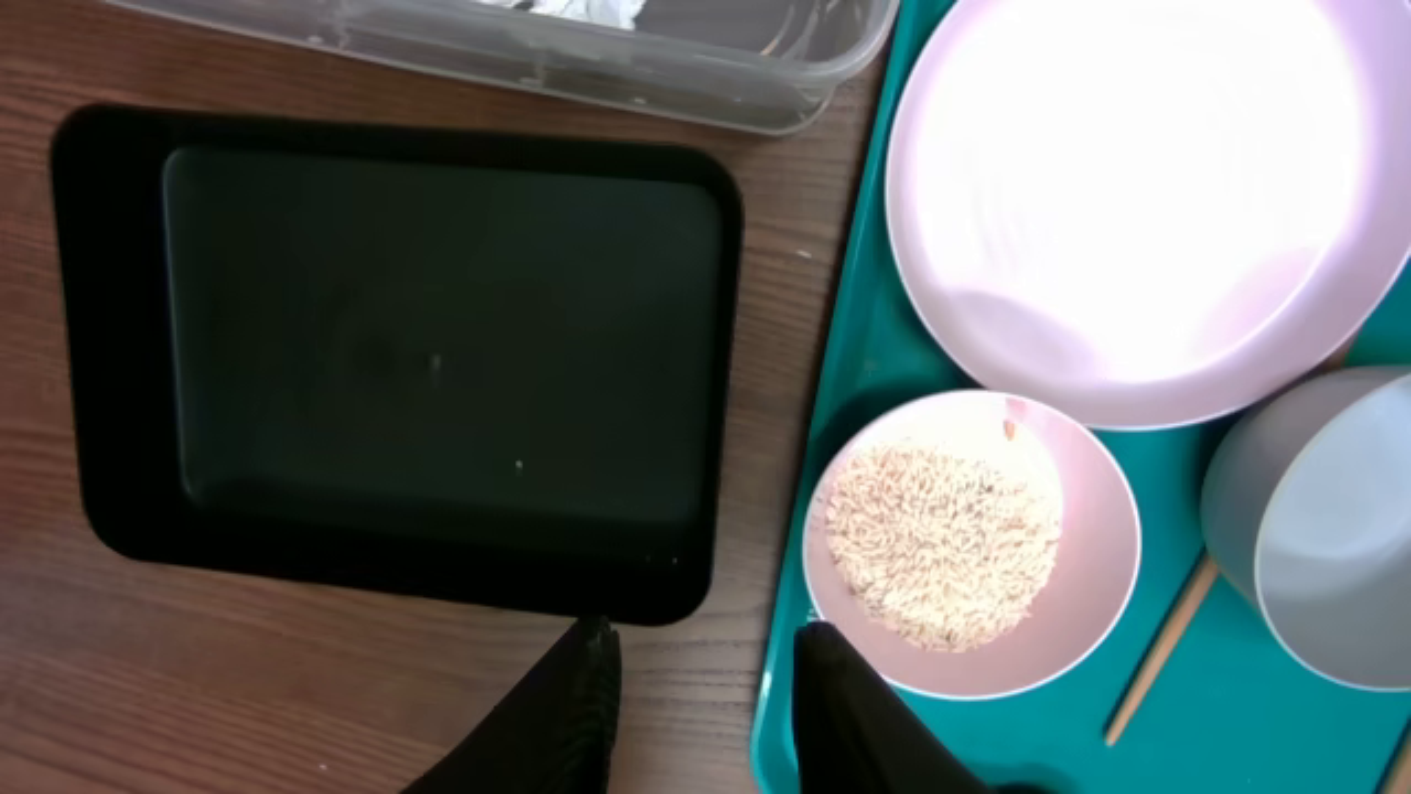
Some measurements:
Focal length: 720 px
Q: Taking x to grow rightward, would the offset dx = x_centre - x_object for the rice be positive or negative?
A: negative
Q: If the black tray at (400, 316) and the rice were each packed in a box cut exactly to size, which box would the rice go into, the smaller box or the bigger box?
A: the smaller box
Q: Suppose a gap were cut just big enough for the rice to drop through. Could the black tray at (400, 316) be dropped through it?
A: no
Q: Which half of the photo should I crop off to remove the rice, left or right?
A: right
